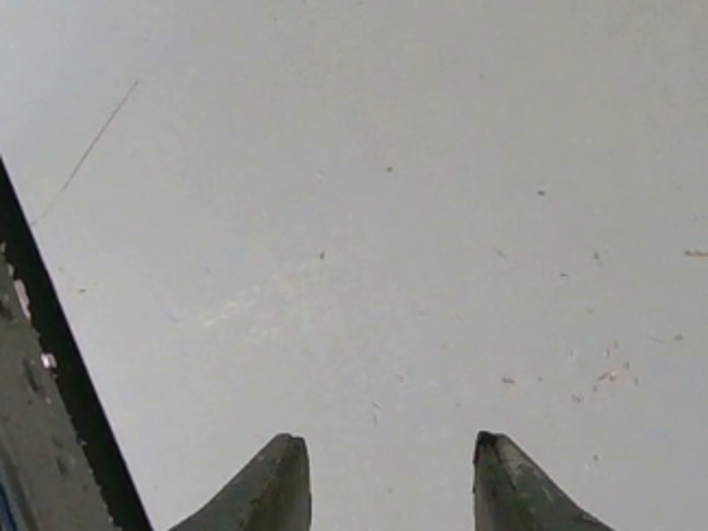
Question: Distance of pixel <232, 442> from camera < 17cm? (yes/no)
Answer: no

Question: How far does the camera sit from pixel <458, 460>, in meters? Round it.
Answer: 0.27m

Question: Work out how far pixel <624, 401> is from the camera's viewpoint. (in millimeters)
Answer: 242mm

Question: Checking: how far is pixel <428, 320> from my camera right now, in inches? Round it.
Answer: 11in

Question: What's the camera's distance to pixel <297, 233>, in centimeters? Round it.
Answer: 29cm

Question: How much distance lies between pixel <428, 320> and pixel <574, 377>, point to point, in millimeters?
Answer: 45mm

